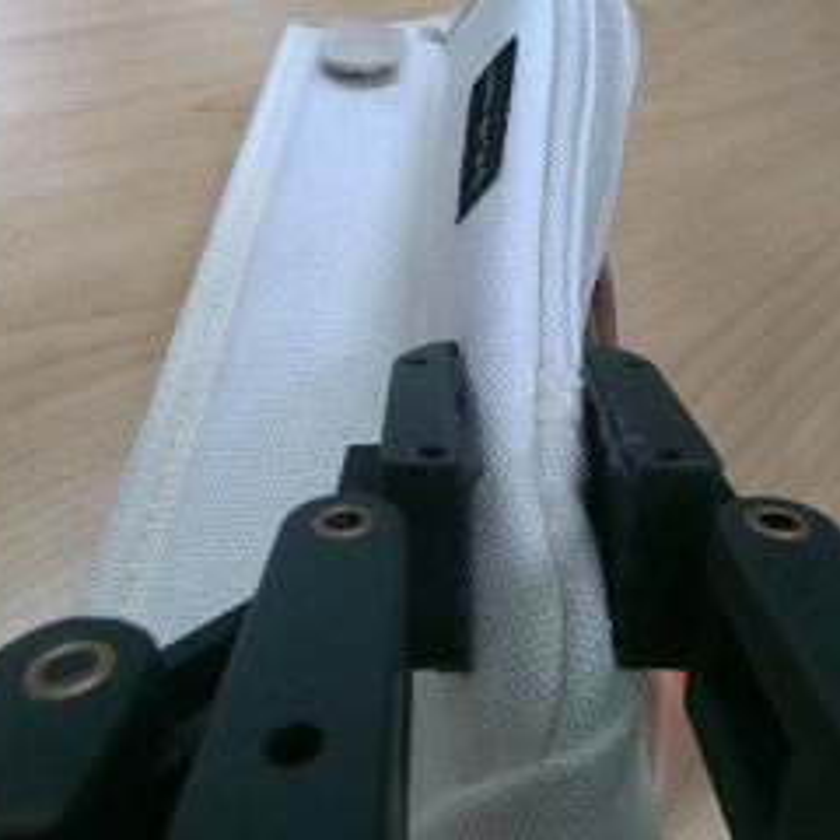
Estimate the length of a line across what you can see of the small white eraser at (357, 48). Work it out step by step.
Physical size ≈ 2.5 cm
Edge pixels: (324, 43), (400, 56)
Apparent size = √((400 - 324)² + (56 - 43)²) = 77 px
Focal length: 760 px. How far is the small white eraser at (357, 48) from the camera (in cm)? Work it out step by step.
Depth = focal length × physical size / apparent size = 760 × 2.5 / 77 = 24.7 cm
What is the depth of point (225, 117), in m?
0.238
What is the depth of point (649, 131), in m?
0.315
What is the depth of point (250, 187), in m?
0.213
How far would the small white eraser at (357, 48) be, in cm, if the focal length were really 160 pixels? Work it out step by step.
Depth = focal length × physical size / apparent size = 160 × 2.5 / 77 = 5.2 cm
